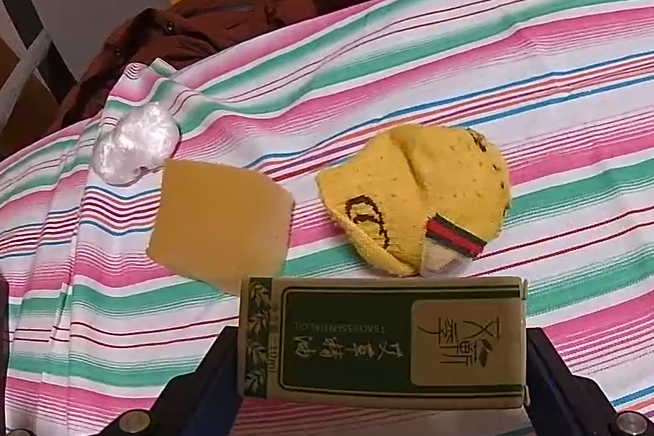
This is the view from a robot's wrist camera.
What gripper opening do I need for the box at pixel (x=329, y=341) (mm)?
approximately 30 millimeters
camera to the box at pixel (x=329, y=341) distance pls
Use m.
approximately 0.101 meters
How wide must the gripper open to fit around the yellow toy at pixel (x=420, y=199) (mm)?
approximately 68 millimeters
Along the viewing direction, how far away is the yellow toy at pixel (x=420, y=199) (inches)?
approximately 6.4 inches
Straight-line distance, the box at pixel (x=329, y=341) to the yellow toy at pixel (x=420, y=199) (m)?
approximately 0.076 meters
